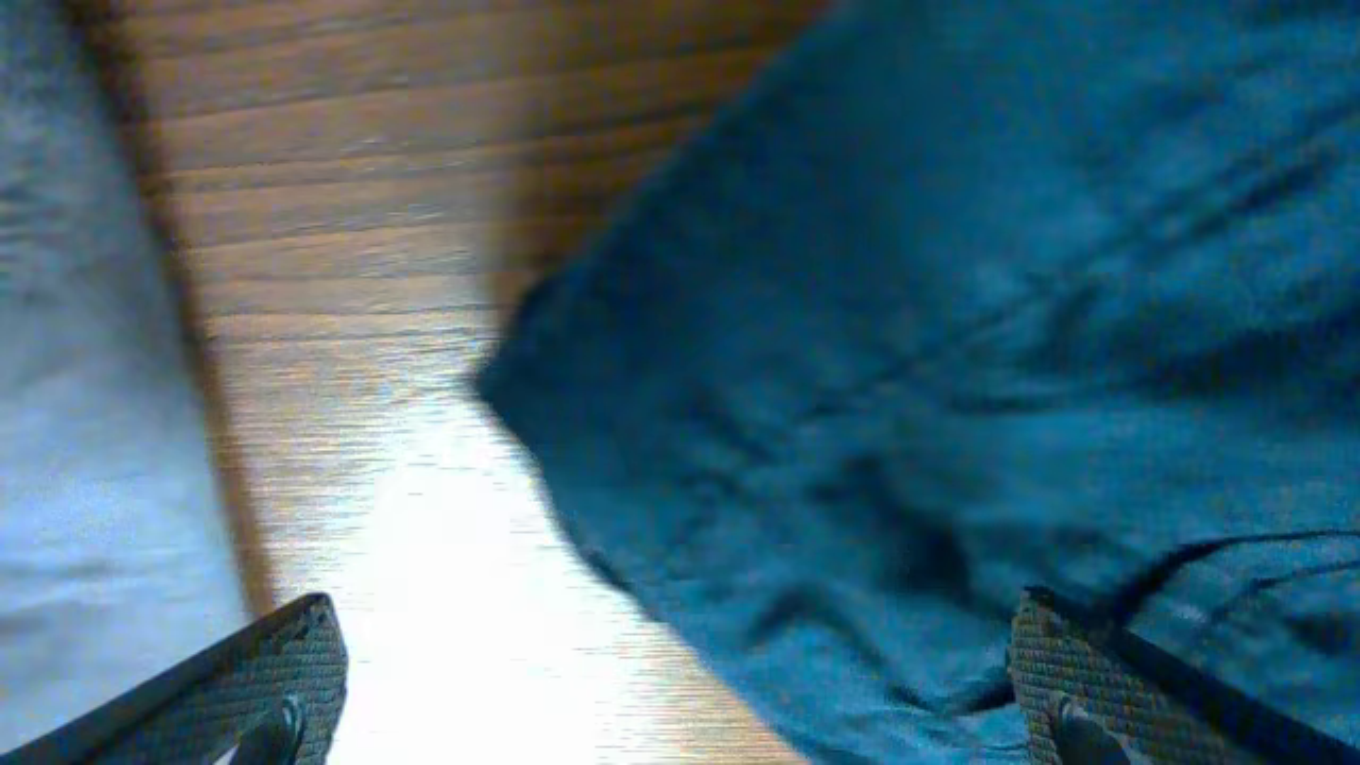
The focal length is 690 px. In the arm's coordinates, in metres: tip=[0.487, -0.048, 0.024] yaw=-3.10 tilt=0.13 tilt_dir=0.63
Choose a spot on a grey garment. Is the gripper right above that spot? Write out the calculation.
Grey garment: at (120, 583)
Spot straight below the gripper: (696, 490)
Offset right in the picture: about -0.107 m
Offset up in the picture: about -0.022 m
Picture right, in the arm's axes = (cos(yaw), sin(yaw)) = (cos(-3.10), sin(-3.10)) = (-0.999, -0.042)
Picture up, in the arm's axes = (-sin(yaw), cos(yaw)) = (0.042, -0.999)
Move = offset right * picture right + offset up * picture up = -0.107 * (-0.999, -0.042) + (-0.022) * (0.042, -0.999) = (0.106, 0.026) m
Target = tip + move = (0.487, -0.048) + (0.106, 0.026) = (0.593, -0.022) m
Distance to move = sqrt(0.106^2 + 0.026^2) = 0.109 m
Lined up (within 0.02 m)? 0.109 >= 0.02, so no
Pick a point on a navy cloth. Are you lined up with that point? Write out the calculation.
Navy cloth: at (931, 368)
Spot straight below the gripper: (696, 490)
Offset right in the picture: about 0.035 m
Offset up in the picture: about 0.027 m
Picture right, in the arm's axes = (cos(yaw), sin(yaw)) = (cos(-3.10), sin(-3.10)) = (-0.999, -0.042)
Picture up, in the arm's axes = (-sin(yaw), cos(yaw)) = (0.042, -0.999)
Move = offset right * picture right + offset up * picture up = 0.035 * (-0.999, -0.042) + 0.027 * (0.042, -0.999) = (-0.034, -0.028) m
Target = tip + move = (0.487, -0.048) + (-0.034, -0.028) = (0.453, -0.076) m
Distance to move = sqrt((-0.034)^2 + (-0.028)^2) = 0.044 m
Lined up (within 0.02 m)? 0.044 >= 0.02, so no
